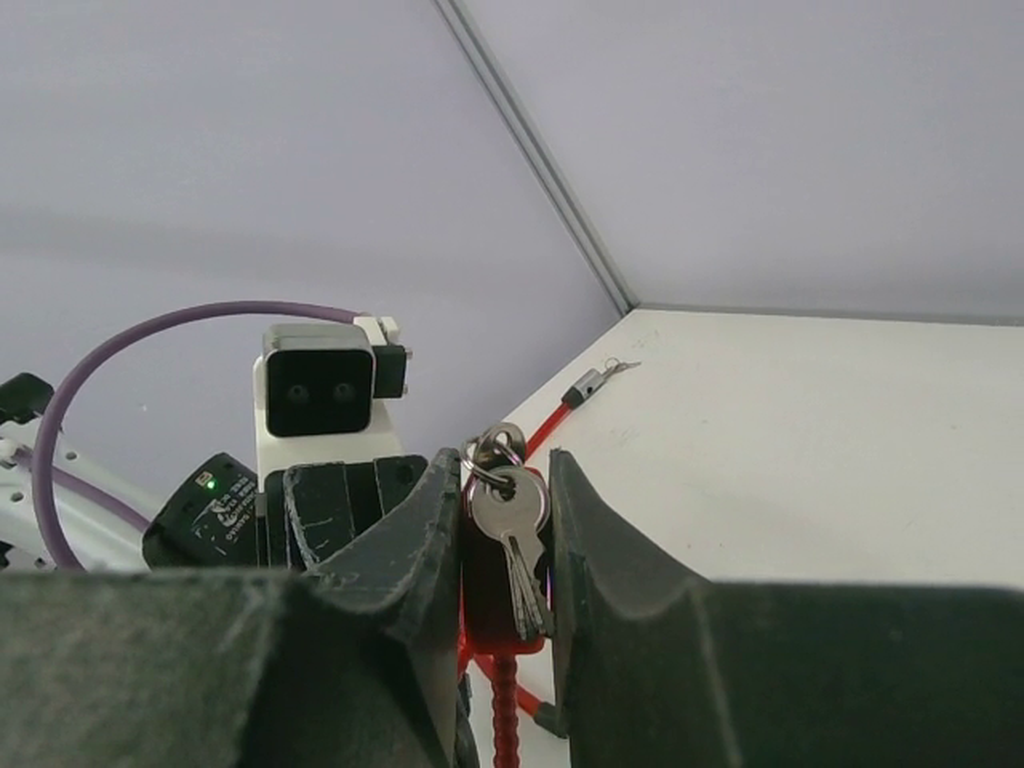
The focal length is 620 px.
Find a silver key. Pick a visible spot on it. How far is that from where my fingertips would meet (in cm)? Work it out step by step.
Where the fingertips would meet: pixel (508, 462), depth ≈ 14.9 cm
Silver key: pixel (509, 520), depth ≈ 12.3 cm
Forward = object depth - fingertip depth = 12.3 - 14.9 = -2.6 cm
Right of the fingertips ≈ 0.0 cm
Down from the fingertips ≈ 0.8 cm
Distance = √(forward² + right² + down²) = √((-2.6)² + 0.0² + 0.8²) = 2.7 cm
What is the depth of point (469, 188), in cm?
92.6
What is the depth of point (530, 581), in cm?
12.0
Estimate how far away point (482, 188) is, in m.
0.934
